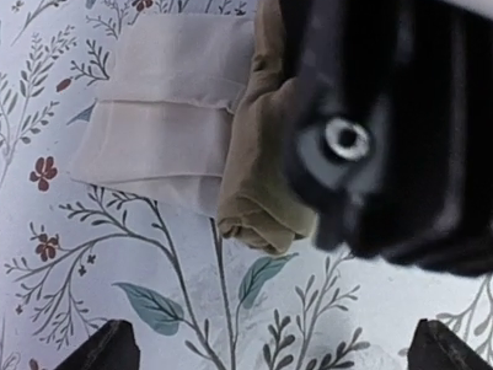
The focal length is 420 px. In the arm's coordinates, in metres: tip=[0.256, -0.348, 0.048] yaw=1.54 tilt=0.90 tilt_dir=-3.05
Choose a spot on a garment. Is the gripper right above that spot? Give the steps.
Garment: pixel (155, 144)
Where the gripper would land: (294, 337)
Offset right in the picture: about -0.058 m
Offset up in the picture: about 0.077 m
Picture right, in the arm's axes = (cos(yaw), sin(yaw)) = (cos(1.54), sin(1.54)) = (0.031, 1.000)
Picture up, in the arm's axes = (-sin(yaw), cos(yaw)) = (-1.000, 0.031)
Move = offset right * picture right + offset up * picture up = -0.058 * (0.031, 1.000) + 0.077 * (-1.000, 0.031) = (-0.079, -0.056) m
Goal = tip + move = (0.256, -0.348) + (-0.079, -0.056) = (0.177, -0.404) m
Distance to move = sqrt((-0.079)^2 + (-0.056)^2) = 0.097 m
Lined up (within 0.02 m)? 0.097 >= 0.02, so no
